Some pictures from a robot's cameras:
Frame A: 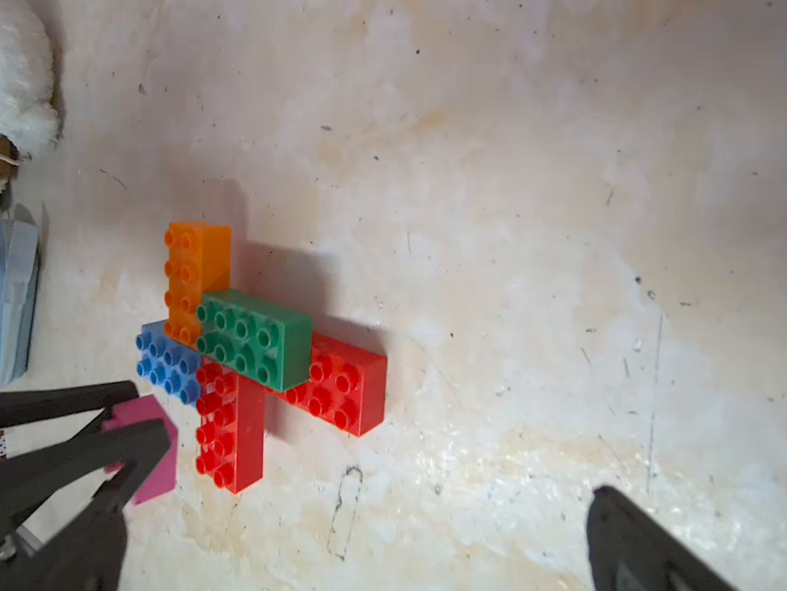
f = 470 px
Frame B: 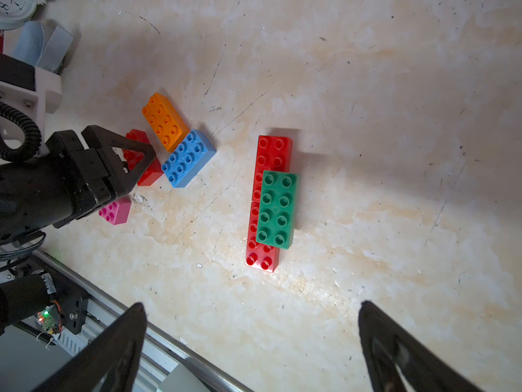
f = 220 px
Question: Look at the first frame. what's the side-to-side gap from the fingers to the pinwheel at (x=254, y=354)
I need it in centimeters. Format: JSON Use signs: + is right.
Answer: {"right_cm": -4.6}

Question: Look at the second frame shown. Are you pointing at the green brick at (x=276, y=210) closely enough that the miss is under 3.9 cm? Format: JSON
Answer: {"value": true}

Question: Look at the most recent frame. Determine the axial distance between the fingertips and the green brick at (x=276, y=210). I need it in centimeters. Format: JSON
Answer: {"value_cm": 11.2}

